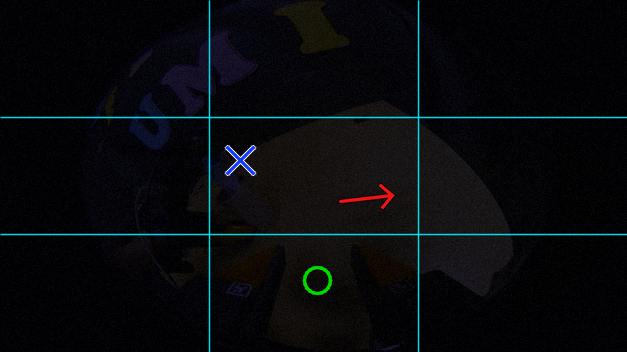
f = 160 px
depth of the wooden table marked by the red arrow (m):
0.24
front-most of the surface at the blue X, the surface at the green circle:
surface at the green circle
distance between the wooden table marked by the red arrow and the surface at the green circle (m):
0.19
